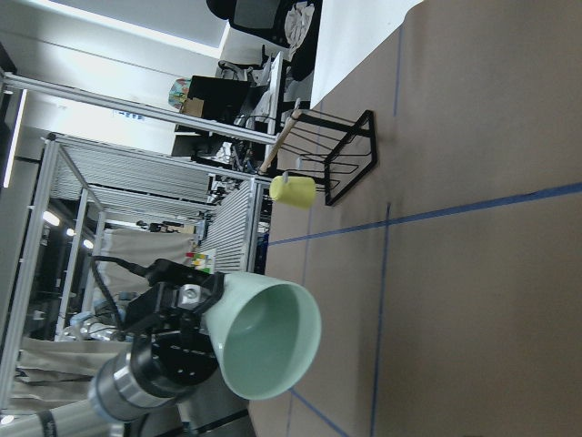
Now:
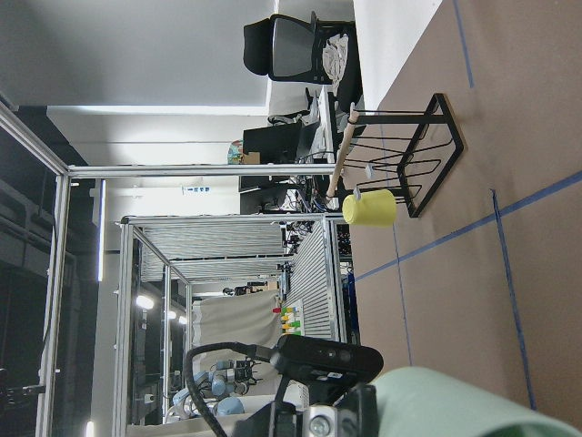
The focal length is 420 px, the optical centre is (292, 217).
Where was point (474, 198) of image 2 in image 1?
[374, 205]
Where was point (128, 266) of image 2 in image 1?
[47, 183]
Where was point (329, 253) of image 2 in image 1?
[251, 212]
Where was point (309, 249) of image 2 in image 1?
[233, 204]
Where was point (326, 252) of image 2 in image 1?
[249, 211]
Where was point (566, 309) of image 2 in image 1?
[412, 303]
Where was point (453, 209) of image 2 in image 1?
[358, 209]
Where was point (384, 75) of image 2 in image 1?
[335, 66]
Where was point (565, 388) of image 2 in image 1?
[397, 358]
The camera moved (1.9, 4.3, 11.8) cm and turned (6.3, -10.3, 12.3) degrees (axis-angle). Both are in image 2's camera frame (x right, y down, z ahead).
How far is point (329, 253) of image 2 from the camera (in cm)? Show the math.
Same point in image 1: (251, 212)
Lens distortion: small
Corrected for the turn = (251, 212) rotated by (-6.3, 10.3, -12.3) degrees = (331, 259)
Disparity in y = 259 - 253 = 6 px, too small to triangulate
Depth ≈ 203.1 cm
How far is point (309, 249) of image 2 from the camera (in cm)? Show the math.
Same point in image 1: (233, 204)
Lens distortion: small
Corrected for the turn = (233, 204) rotated by (-6.3, 10.3, -12.3) degrees = (312, 255)
Disparity in y = 255 - 249 = 6 px, too small to triangulate
Depth ≈ 242.0 cm
